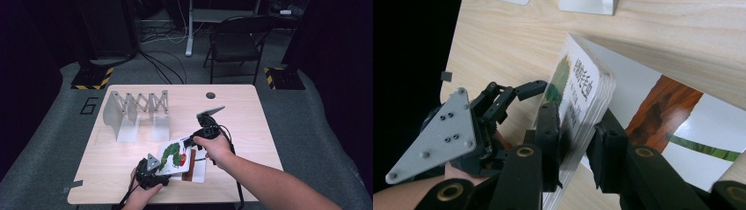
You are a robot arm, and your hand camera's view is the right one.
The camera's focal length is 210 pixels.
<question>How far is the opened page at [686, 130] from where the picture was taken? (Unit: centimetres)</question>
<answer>Approximately 19.0 centimetres</answer>
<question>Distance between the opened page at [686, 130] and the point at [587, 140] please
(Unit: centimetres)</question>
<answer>Approximately 14.6 centimetres</answer>
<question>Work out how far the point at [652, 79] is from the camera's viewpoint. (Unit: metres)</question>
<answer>Approximately 0.208 metres</answer>
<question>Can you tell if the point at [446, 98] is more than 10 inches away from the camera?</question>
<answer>Yes</answer>
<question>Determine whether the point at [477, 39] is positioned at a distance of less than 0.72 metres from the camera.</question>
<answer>Yes</answer>
